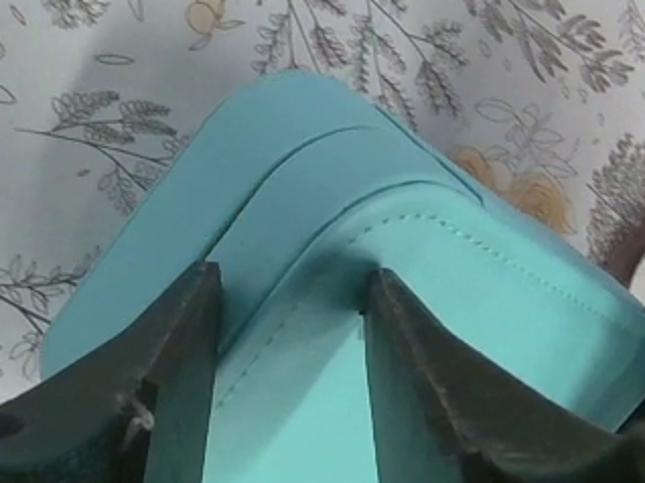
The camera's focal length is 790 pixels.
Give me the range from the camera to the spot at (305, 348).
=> 15.2 centimetres
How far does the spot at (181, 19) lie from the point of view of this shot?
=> 22.6 centimetres
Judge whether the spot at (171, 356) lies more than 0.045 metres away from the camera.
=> Yes
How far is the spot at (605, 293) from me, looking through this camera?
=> 20.8 centimetres
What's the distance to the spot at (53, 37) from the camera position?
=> 20.8 centimetres
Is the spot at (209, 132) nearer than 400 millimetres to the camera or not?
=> Yes
